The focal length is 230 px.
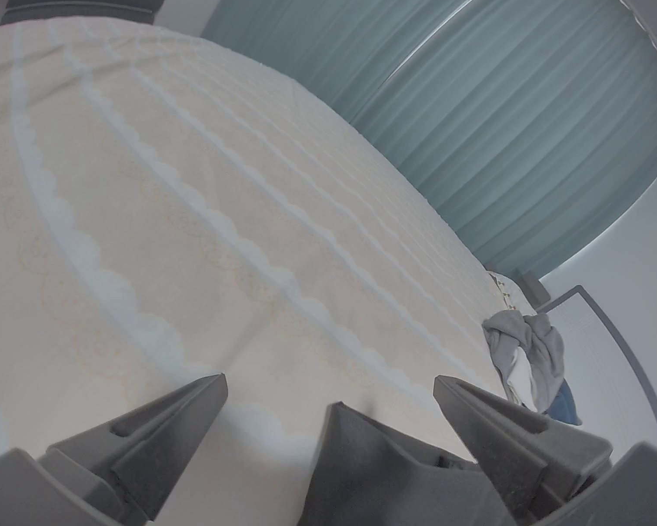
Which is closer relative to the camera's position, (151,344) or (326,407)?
(151,344)

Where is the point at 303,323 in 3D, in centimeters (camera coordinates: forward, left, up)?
(13.2, 1.5, -3.6)

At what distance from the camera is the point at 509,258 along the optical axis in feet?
4.326

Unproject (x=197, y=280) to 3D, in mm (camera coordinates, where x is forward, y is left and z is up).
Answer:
(105, 67, -9)

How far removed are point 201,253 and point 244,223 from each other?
0.043 m

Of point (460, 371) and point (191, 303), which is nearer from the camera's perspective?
point (191, 303)

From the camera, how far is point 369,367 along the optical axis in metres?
0.143

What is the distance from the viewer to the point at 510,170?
1.083 m

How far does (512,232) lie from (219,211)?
1709mm

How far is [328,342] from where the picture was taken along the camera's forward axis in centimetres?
13.6

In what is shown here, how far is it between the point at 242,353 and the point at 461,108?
5.123ft

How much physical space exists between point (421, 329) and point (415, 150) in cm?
134.3

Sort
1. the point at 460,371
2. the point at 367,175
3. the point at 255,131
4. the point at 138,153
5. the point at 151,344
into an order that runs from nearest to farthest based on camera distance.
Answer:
the point at 151,344
the point at 138,153
the point at 460,371
the point at 255,131
the point at 367,175

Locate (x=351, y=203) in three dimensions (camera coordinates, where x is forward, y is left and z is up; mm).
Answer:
(298, -30, 79)

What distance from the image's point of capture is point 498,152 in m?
1.068

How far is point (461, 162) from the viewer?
118.1cm

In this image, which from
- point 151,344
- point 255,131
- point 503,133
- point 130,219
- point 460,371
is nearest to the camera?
point 151,344

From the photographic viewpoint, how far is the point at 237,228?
0.143 meters

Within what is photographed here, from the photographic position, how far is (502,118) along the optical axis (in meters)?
0.972

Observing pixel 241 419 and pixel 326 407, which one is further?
pixel 326 407

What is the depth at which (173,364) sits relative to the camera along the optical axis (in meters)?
0.076

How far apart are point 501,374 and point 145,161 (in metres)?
0.552
